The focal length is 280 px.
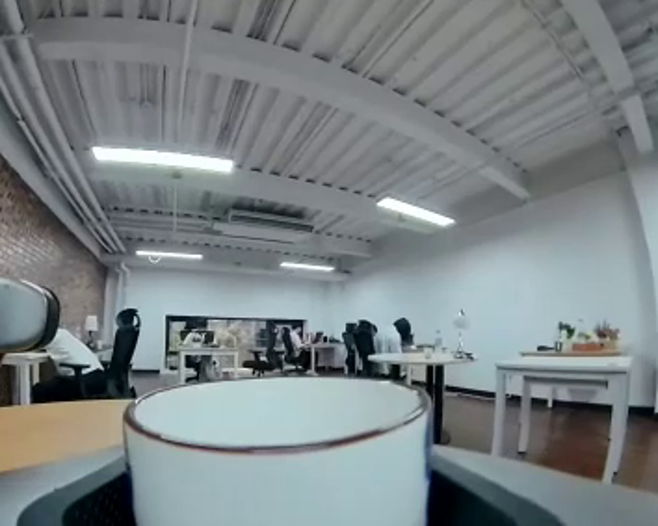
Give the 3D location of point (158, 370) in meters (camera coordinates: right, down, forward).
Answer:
(-3.087, 1.925, 4.257)

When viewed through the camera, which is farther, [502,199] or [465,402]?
[502,199]

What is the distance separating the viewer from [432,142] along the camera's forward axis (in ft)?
8.26

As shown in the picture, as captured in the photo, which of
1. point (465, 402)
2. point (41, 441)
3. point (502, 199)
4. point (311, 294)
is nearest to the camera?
point (41, 441)

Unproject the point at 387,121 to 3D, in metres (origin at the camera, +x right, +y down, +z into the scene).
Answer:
(0.498, -1.168, 2.262)

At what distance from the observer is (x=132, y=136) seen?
2365 mm

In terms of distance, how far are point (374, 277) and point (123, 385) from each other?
4591 millimetres

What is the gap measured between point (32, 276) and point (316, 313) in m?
4.66

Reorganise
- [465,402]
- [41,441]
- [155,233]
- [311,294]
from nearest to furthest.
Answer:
1. [41,441]
2. [465,402]
3. [155,233]
4. [311,294]

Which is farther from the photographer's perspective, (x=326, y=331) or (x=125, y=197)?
(x=326, y=331)

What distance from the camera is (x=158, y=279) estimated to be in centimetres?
448.6

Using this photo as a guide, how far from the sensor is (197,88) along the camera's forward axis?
2010 mm

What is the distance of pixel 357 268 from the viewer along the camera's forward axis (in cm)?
581.5

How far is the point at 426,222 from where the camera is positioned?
4475mm

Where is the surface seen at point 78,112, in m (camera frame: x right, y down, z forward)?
(-2.192, -1.496, 1.855)

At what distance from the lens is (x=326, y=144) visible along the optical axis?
114.86 inches

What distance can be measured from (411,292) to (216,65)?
13.698ft

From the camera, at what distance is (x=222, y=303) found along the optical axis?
4.97 m

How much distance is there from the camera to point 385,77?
212.0 centimetres

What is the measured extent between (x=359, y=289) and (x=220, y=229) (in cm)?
297.9

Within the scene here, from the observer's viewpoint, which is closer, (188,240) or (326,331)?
(188,240)

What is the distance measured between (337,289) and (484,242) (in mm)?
3067

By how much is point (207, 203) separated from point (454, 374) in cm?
442.6
